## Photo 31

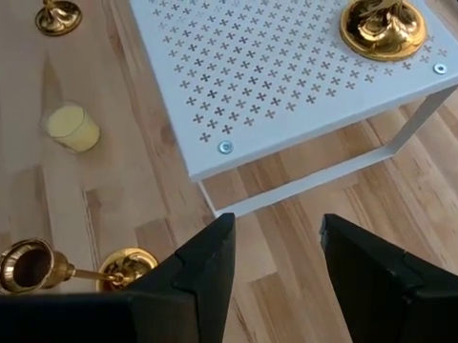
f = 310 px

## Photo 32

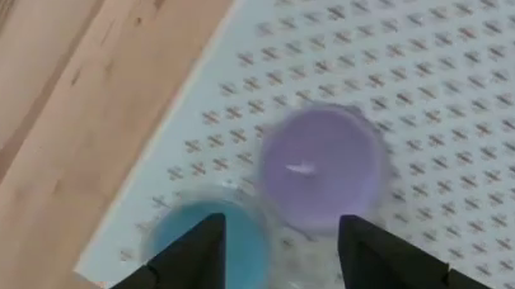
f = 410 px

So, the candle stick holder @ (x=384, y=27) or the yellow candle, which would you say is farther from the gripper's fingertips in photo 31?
the yellow candle
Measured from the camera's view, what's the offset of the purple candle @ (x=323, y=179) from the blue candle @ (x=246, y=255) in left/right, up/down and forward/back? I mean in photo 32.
1.2 inches right, then 1.2 inches up, then 0.1 inches back
